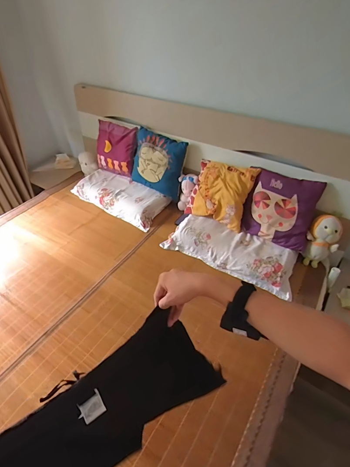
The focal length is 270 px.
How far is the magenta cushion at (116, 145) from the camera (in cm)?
181.1
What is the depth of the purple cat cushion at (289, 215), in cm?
134.4
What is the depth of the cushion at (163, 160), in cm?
167.1
